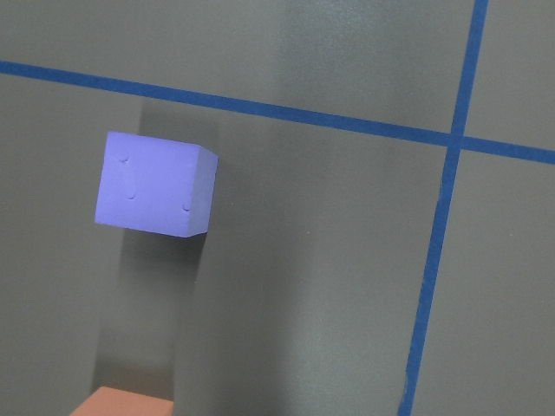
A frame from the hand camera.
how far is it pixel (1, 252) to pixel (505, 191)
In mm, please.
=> about 400 mm
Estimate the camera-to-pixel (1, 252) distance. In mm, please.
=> about 322 mm
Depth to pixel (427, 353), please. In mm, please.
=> about 309 mm
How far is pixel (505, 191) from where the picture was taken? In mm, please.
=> about 305 mm
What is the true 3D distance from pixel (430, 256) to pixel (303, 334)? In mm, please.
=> about 116 mm
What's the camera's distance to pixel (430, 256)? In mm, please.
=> about 308 mm
